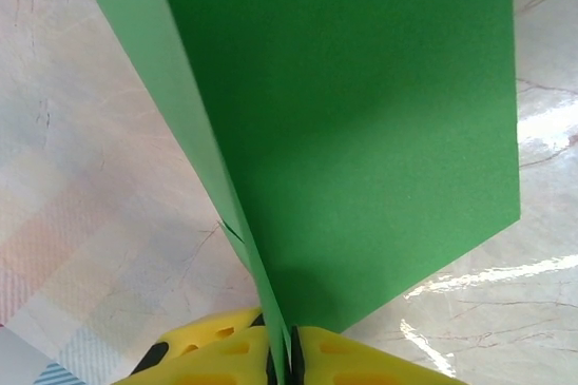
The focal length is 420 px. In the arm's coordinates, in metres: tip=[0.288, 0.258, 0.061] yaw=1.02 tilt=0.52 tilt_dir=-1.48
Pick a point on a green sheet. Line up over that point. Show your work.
Green sheet: at (335, 103)
Where the gripper would land: (341, 225)
Gap right in the image ≈ -0.006 m
Gap up in the image ≈ 0.038 m
Image right, in the arm's axes = (cos(yaw), sin(yaw)) = (cos(1.02), sin(1.02)) = (0.523, 0.852)
Image up, in the arm's axes = (-sin(yaw), cos(yaw)) = (-0.852, 0.523)
Move = gap right × image right + gap up × image up = -0.006 × (0.523, 0.852) + 0.038 × (-0.852, 0.523) = (-0.036, 0.015) m
Target = tip + move = (0.288, 0.258) + (-0.036, 0.015) = (0.252, 0.273) m
Distance to move = √((-0.036)² + 0.015²) = 0.039 m
Already lined up (within 0.02 m)? 0.039 ≥ 0.02, so no
